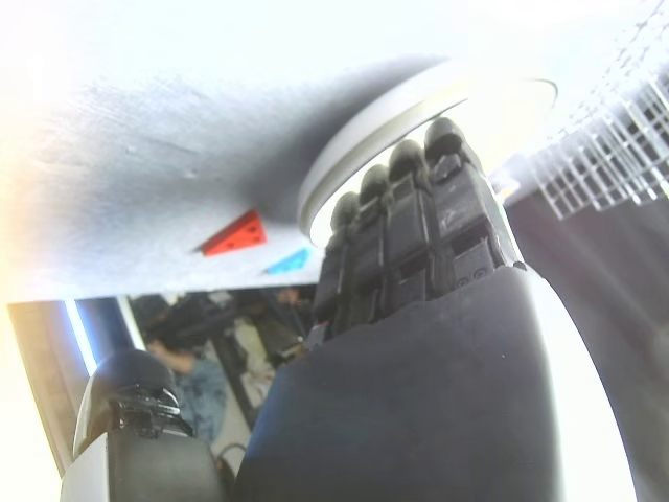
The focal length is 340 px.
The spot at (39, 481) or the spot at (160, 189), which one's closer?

spot at (160, 189)

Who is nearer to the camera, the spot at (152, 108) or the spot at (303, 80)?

spot at (152, 108)

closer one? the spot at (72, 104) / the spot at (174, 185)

spot at (72, 104)

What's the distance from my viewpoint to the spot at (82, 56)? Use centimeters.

9.6

